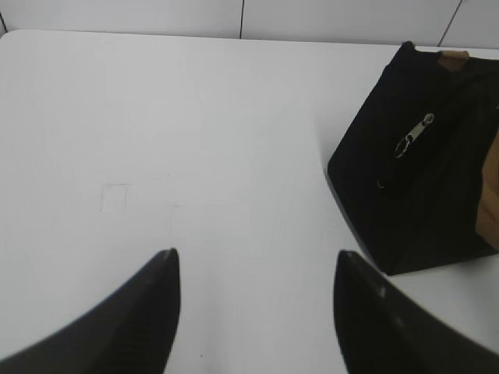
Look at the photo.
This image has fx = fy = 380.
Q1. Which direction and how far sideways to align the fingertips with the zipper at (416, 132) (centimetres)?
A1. Roughly 14.1 cm to the right for the zipper at (416, 132).

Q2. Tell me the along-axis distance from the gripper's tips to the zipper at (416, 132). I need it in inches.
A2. 8.9 in forward.

